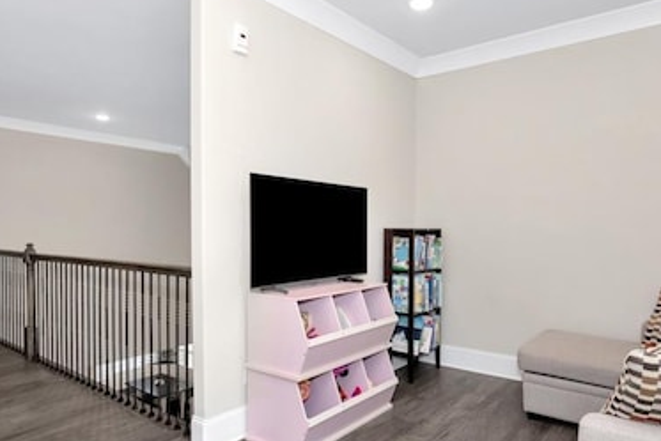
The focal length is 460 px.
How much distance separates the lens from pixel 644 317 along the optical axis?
2.97 meters

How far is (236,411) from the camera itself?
2551mm

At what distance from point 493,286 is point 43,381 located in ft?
11.7

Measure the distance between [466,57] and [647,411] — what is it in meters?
3.06

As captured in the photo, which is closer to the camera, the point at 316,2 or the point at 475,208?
the point at 316,2

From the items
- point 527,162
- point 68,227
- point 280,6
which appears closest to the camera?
point 280,6

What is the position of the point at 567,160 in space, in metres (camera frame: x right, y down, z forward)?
(1.74, -0.43, 3.30)

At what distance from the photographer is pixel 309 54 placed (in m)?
3.07

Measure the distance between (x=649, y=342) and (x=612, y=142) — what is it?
1364mm

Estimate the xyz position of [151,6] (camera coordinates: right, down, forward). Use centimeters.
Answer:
(-116, -140, 314)

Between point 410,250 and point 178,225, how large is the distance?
5.60 meters

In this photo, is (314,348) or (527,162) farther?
(527,162)

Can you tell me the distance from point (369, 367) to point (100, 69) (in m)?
3.59

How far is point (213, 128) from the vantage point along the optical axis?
8.13ft

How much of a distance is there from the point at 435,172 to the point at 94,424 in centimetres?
309

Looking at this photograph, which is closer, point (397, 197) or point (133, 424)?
point (133, 424)

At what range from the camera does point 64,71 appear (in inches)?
173

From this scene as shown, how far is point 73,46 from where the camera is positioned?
151 inches

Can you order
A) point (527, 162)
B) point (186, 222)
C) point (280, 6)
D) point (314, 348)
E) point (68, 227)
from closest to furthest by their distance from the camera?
point (314, 348)
point (280, 6)
point (527, 162)
point (68, 227)
point (186, 222)

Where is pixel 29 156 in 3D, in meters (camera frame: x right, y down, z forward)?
(-3.97, -0.83, 6.34)

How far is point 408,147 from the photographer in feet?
13.2

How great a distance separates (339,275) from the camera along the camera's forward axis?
316cm

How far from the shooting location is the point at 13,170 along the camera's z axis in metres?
6.20
